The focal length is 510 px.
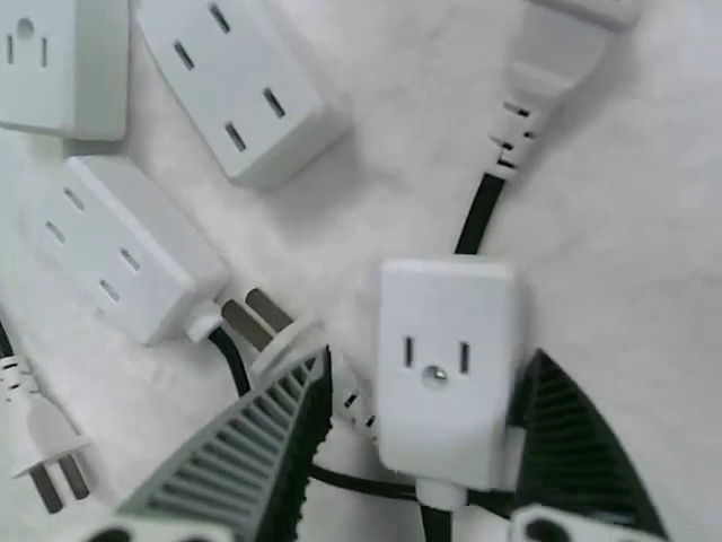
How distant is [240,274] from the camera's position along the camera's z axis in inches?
5.40

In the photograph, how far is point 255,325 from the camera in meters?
0.132

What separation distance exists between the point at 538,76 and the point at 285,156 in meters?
0.056

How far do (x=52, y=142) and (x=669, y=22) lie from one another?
0.501ft

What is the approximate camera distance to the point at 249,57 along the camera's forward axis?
110mm

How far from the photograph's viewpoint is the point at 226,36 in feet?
0.364

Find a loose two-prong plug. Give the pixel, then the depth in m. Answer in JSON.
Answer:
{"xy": [266, 329], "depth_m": 0.131}

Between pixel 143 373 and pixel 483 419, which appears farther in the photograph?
pixel 143 373

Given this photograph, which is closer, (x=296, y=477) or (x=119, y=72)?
(x=296, y=477)

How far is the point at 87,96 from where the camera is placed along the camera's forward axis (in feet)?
0.425

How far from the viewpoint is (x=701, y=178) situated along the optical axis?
101 mm

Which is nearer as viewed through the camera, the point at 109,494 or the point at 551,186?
the point at 551,186

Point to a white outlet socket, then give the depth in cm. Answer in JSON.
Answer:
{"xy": [446, 372], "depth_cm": 10.9}

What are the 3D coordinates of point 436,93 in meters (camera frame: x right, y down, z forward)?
(0.019, -0.037, 0.113)

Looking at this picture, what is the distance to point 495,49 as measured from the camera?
0.107 meters

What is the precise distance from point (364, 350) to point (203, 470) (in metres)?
0.052

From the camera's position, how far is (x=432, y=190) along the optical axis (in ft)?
0.387

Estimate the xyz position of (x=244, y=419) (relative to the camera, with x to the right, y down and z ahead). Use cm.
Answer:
(-2.1, 3.0, 10.1)

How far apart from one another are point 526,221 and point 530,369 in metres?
0.034
